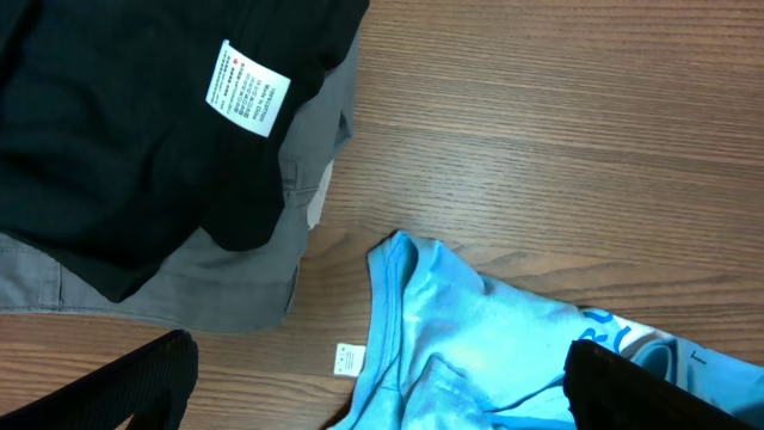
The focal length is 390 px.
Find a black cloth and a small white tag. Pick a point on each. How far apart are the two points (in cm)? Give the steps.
Black cloth: pixel (131, 167), depth ~ 16.9 cm
Small white tag: pixel (247, 87), depth ~ 15.1 cm
Offset in the image plane ~ 6.4 cm
Depth offset = 16.9 - 15.1 = 1.8 cm
Distance = sqrt(offset in the image plane**2 + depth offset**2) = sqrt(6.4**2 + 1.8**2) = 6.6 cm
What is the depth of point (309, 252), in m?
0.315
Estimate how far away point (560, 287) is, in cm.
32.5
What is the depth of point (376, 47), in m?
0.310
